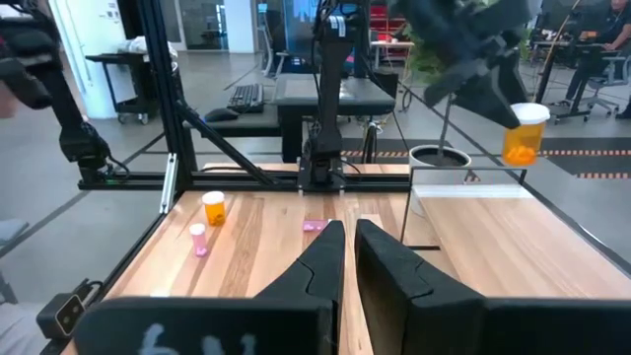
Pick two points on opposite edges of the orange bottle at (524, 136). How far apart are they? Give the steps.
Actual size ≈ 7.7 cm
Edge pixels: (517, 166), (533, 103)
Apparent size = √((533 − 517)² + (166 − 103)²) = 65 px
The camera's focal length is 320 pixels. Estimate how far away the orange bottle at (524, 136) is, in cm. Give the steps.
Distance = focal length × actual size ÷ apparent size = 320 × 7.7 ÷ 65 = 37.9 cm
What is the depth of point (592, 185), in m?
2.633
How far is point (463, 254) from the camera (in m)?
0.402
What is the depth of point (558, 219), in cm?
47.2
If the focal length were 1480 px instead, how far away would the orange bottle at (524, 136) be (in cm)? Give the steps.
Distance = focal length × actual size ÷ apparent size = 1480 × 7.7 ÷ 65 = 175.3 cm
